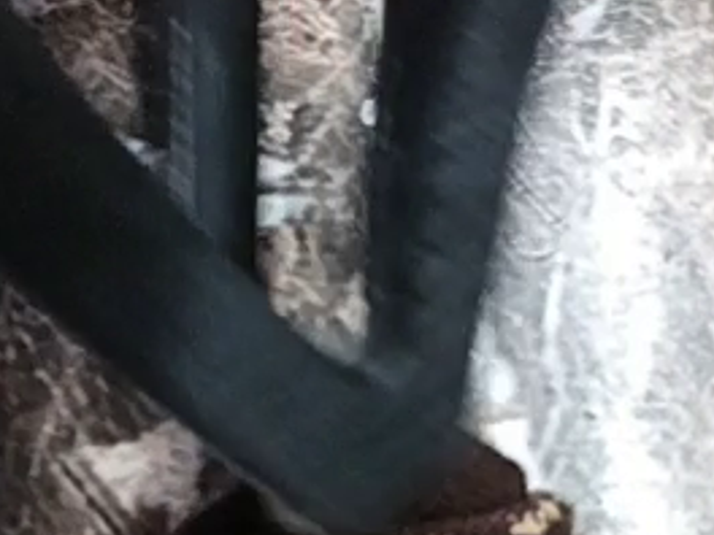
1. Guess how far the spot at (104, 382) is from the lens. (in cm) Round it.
Close to 11 centimetres.
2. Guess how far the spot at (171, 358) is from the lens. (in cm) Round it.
Close to 6 centimetres.
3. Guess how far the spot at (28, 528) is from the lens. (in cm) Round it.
Close to 11 centimetres.
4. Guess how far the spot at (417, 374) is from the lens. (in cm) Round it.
Close to 7 centimetres.
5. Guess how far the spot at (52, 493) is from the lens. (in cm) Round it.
Close to 11 centimetres.
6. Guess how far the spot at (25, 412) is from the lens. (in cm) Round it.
Close to 11 centimetres.
